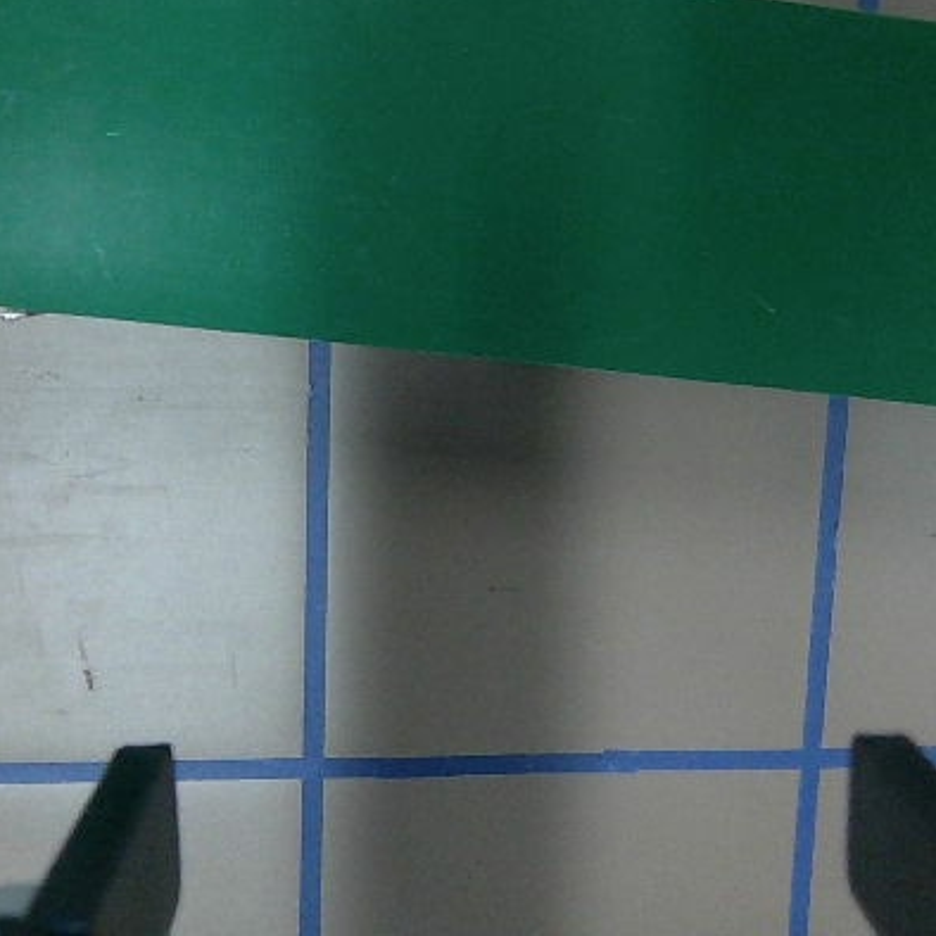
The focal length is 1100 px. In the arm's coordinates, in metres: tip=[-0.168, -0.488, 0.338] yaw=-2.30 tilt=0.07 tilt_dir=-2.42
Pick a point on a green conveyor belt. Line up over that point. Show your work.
Green conveyor belt: at (22, 103)
Spot straight below the gripper: (393, 411)
Gap right in the image ≈ -0.139 m
Gap up in the image ≈ 0.128 m
Image right, in the arm's axes = (cos(yaw), sin(yaw)) = (cos(-2.30), sin(-2.30)) = (-0.666, -0.746)
Image up, in the arm's axes = (-sin(yaw), cos(yaw)) = (0.746, -0.666)
Move = gap right × image right + gap up × image up = -0.139 × (-0.666, -0.746) + 0.128 × (0.746, -0.666) = (0.188, 0.018) m
New position = tip + move = (-0.168, -0.488) + (0.188, 0.018) = (0.020, -0.470) m
Distance to move = √(0.188² + 0.018²) = 0.189 m
Already lined up (within 0.02 m)? 0.189 ≥ 0.02, so no
